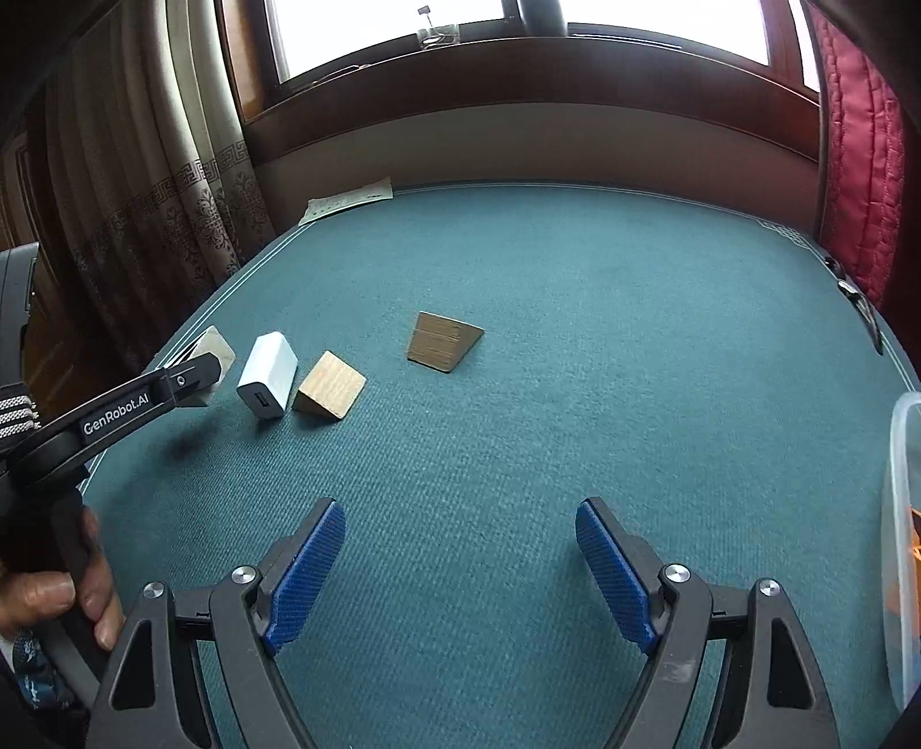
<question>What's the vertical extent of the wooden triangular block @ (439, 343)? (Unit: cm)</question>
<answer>1.7</answer>
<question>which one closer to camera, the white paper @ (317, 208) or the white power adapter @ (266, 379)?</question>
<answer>white power adapter</answer>
